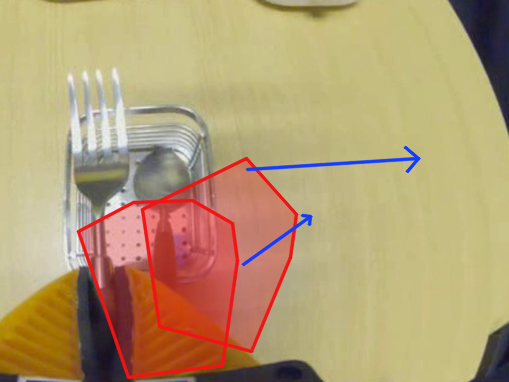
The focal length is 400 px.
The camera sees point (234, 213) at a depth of 29.6 cm.
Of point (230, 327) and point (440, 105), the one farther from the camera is point (440, 105).
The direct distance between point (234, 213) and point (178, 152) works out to 6.7 cm.
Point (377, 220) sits 32.2 cm from the camera.
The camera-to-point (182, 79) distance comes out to 30.7 cm.
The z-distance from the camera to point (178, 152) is 28.4 cm.
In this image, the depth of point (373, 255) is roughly 31.6 cm.
